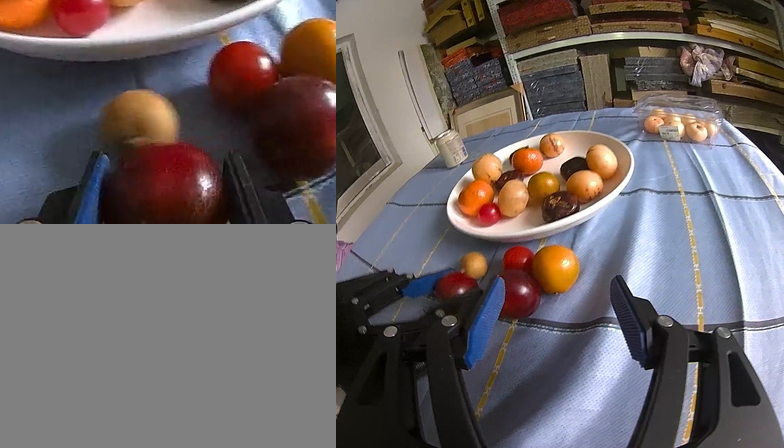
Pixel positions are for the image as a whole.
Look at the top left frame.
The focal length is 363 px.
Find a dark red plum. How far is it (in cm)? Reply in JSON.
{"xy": [164, 198], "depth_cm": 9.6}
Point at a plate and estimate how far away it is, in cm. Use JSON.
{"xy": [118, 39], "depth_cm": 13.4}
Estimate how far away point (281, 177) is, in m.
0.13
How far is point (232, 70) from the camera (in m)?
0.14
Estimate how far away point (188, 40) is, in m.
0.15
